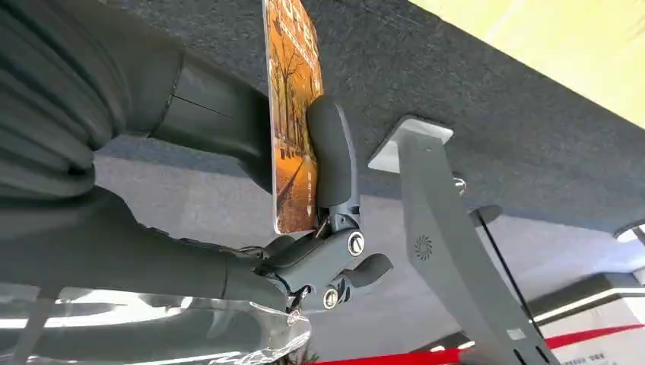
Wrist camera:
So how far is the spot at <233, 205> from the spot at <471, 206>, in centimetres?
148.5 centimetres.
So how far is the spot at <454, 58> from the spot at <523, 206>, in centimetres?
154.7 centimetres.
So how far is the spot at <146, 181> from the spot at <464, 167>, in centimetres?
154.7 centimetres.
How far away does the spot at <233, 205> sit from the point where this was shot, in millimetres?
1640 millimetres.
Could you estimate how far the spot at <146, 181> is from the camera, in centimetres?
137.6 centimetres.
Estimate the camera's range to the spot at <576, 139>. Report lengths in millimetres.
1743 millimetres.
